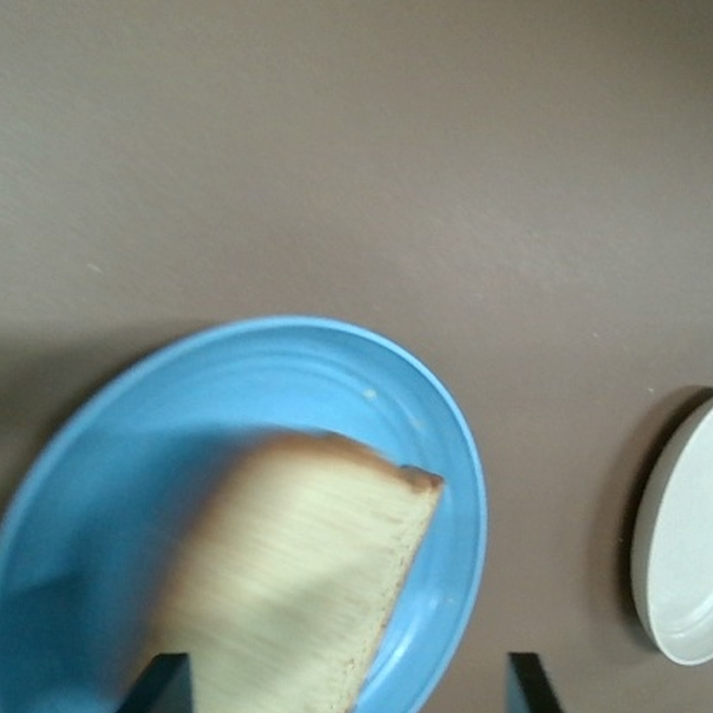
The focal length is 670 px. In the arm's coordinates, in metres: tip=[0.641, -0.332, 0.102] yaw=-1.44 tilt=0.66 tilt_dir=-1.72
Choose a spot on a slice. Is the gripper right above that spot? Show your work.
Slice: at (295, 556)
Going straight down, the gripper lands at: (250, 589)
Gap right in the image ≈ 0.014 m
Gap up in the image ≈ 0.009 m
Image right, in the arm's axes = (cos(yaw), sin(yaw)) = (cos(-1.44), sin(-1.44)) = (0.130, -0.991)
Image up, in the arm's axes = (-sin(yaw), cos(yaw)) = (0.991, 0.130)
Move = gap right × image right + gap up × image up = 0.014 × (0.130, -0.991) + 0.009 × (0.991, 0.130) = (0.011, -0.013) m
Target = tip + move = (0.641, -0.332) + (0.011, -0.013) = (0.652, -0.345) m
Length of the move = √(0.011² + (-0.013)²) = 0.017 m
Lined up (within 0.02 m)? 0.017 < 0.02, so yes
